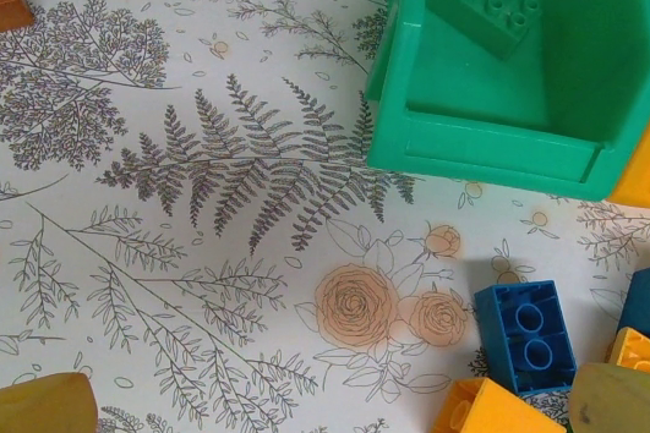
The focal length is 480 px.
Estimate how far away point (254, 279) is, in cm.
22.5
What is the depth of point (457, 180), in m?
0.258
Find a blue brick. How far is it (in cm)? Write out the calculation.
Pixel: (526, 343)
Edge pixels: (512, 286), (538, 391)
Apparent span = √((538 - 512)² + (391 - 286)²) = 108 px
True span ≈ 4.7 cm
Distance from the camera = focal length · true span / apparent span = 480 · 4.7 / 108 = 20.9 cm
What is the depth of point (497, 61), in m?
0.288
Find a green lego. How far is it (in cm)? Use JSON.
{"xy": [480, 4], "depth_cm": 28.0}
